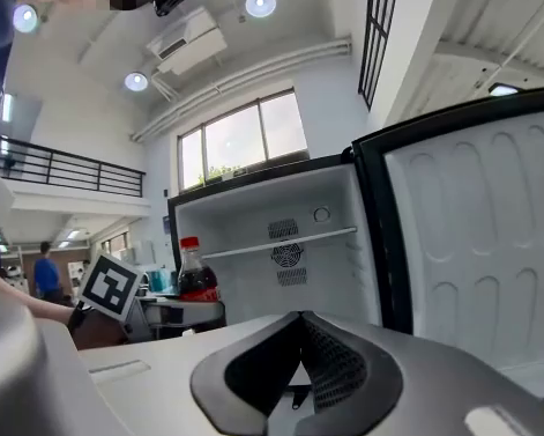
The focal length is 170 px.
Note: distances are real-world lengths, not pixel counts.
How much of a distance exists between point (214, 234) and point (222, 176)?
12.909 ft

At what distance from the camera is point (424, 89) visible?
1.42 meters

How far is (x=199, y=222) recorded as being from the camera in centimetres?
42.7

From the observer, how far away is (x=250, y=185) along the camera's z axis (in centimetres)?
33.1

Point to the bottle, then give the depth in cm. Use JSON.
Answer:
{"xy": [196, 272], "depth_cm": 25.4}

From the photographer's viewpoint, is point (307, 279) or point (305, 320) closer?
point (305, 320)

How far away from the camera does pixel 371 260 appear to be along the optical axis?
258 millimetres

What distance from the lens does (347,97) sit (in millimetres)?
2885

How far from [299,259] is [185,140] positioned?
531.8 cm

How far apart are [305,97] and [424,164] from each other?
3924 millimetres

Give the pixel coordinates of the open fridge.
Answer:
(277, 249)

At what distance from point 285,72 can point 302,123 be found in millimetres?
1441

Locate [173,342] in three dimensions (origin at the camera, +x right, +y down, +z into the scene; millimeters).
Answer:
(-43, 51, 61)

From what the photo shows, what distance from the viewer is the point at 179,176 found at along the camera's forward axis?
4481 millimetres

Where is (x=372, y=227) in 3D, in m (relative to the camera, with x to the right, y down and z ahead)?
(0.153, 0.013, 0.239)

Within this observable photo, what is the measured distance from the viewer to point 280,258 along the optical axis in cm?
51.1

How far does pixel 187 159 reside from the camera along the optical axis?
4509 mm

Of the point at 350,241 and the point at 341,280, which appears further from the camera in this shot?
the point at 341,280

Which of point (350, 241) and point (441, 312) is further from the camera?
point (350, 241)
